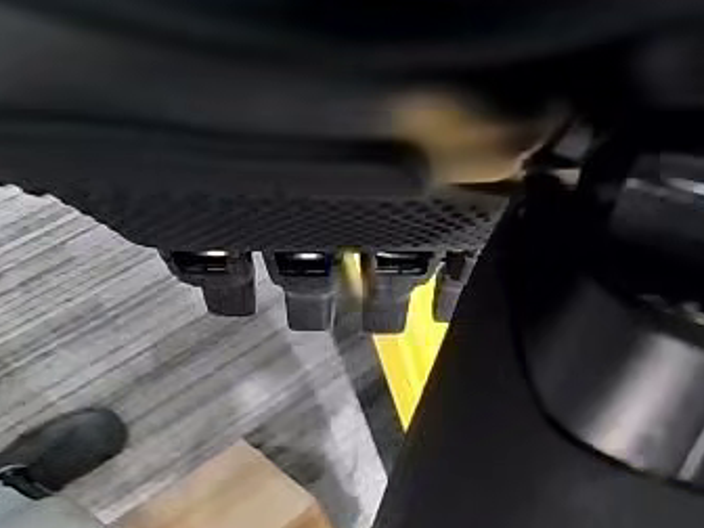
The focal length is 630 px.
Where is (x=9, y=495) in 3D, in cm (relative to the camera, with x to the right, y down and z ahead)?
(-29.5, 19.8, 52.2)

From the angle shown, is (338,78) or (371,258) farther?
(371,258)

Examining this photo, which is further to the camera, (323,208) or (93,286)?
(93,286)

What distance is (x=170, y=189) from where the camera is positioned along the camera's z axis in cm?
7.4

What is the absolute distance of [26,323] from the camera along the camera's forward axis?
1.839 feet

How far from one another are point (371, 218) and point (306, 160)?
0.024 metres

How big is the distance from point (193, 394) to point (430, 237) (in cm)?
57.3

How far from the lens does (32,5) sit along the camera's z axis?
54 millimetres

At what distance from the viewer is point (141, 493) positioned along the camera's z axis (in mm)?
611

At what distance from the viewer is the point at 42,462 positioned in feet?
1.852

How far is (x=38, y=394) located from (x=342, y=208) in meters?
0.573

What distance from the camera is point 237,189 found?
7.4cm

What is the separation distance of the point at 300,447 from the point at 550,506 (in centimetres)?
68.1

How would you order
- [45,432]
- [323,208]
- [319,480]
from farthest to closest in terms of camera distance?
[319,480], [45,432], [323,208]

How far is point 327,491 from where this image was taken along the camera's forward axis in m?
0.736

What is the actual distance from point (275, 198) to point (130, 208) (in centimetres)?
2.1

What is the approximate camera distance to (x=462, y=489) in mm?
58

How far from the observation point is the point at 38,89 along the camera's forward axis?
59 mm

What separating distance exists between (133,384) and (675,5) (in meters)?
0.611

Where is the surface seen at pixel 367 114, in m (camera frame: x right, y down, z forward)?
(0.001, -0.013, 0.060)

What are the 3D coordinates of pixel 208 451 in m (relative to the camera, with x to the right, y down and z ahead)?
(-0.150, 0.195, 0.641)

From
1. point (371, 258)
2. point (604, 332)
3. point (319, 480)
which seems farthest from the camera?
point (319, 480)

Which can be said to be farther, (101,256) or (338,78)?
(101,256)
